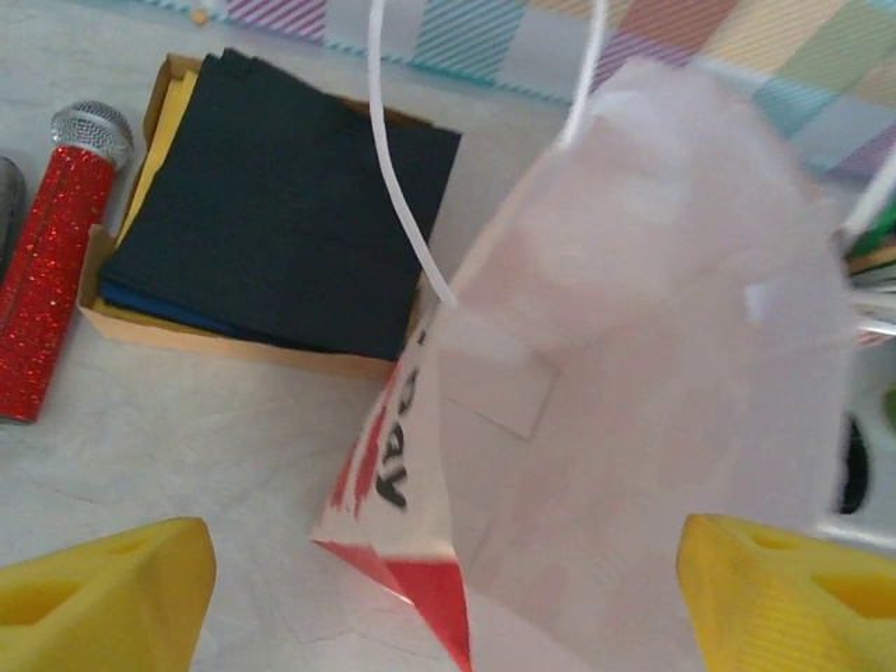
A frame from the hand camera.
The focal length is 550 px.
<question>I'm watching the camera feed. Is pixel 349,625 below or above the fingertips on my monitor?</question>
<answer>below</answer>
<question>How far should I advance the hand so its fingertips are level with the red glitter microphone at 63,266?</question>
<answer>about 268 mm</answer>
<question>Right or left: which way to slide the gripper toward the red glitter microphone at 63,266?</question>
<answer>left</answer>
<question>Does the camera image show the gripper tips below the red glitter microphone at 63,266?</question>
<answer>yes</answer>
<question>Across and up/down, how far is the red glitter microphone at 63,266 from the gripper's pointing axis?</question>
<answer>left 243 mm, down 40 mm</answer>
